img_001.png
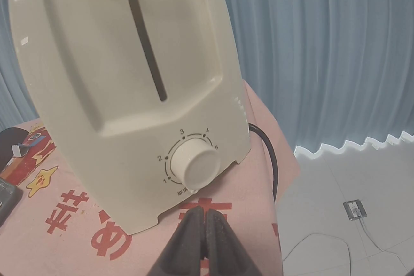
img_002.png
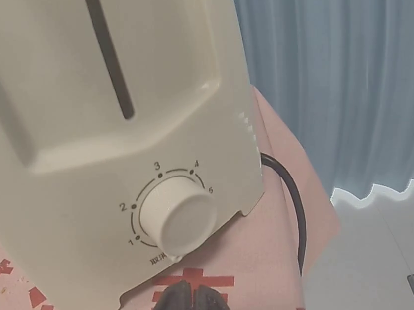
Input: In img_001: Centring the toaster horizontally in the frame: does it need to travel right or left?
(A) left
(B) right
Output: B
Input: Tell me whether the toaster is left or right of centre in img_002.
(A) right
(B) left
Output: B
